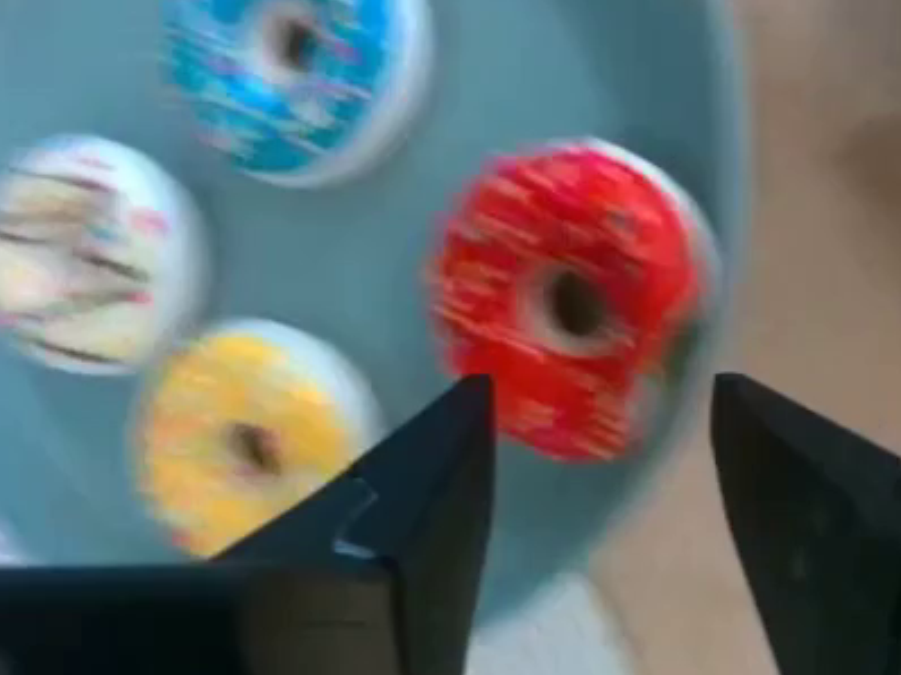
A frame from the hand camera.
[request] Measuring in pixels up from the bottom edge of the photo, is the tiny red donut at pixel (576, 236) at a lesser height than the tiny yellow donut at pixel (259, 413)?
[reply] no
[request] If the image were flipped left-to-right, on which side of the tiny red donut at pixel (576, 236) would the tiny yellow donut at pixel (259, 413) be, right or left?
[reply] right
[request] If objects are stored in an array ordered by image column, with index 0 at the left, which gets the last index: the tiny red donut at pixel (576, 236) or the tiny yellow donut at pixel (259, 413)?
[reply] the tiny red donut
